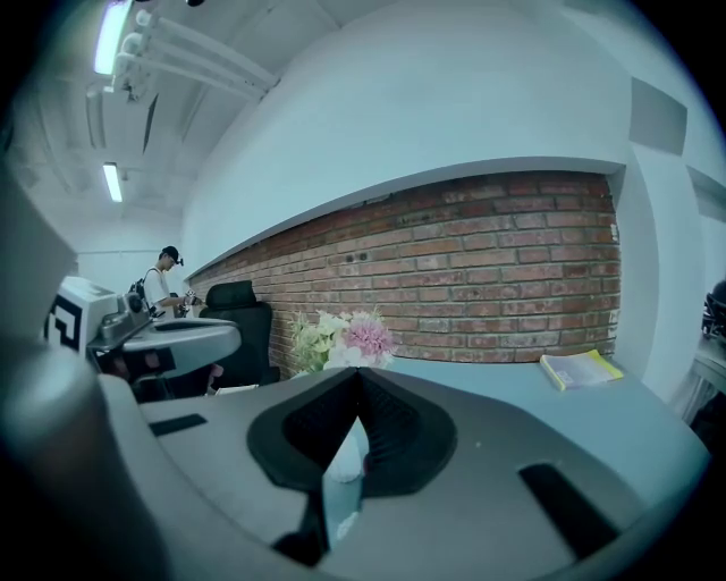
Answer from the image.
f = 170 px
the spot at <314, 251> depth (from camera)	0.878 m.
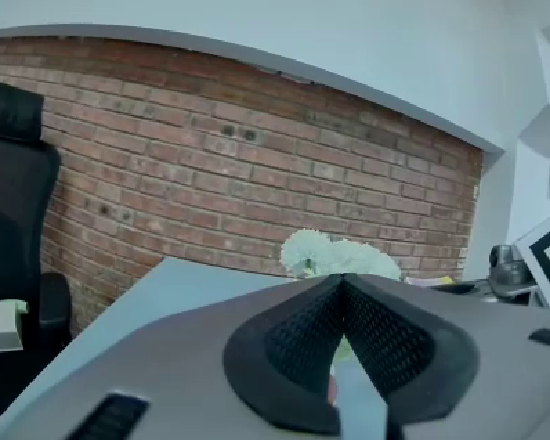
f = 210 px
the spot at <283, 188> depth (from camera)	0.689 m.
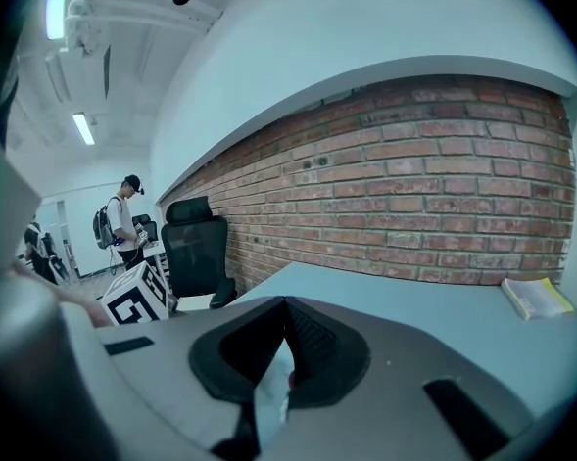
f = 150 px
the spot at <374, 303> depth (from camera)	0.371 m.
